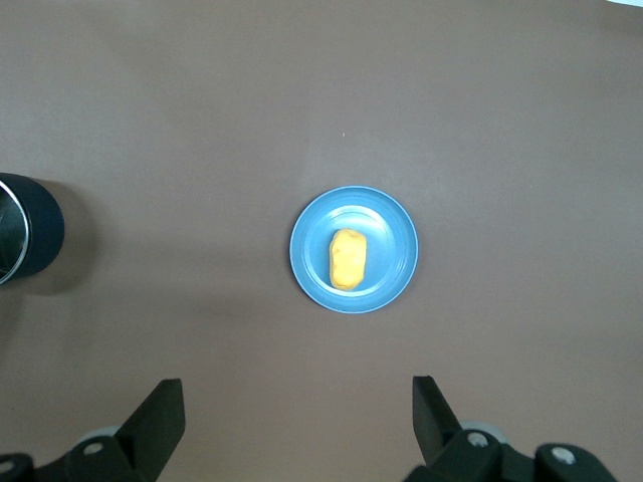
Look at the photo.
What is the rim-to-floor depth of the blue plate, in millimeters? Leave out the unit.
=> 14
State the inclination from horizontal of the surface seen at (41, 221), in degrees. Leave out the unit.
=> 85
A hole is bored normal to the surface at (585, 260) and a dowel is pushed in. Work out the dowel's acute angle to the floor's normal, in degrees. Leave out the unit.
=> 0
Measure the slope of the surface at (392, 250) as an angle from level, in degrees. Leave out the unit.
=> 7
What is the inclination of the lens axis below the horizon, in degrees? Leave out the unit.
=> 85
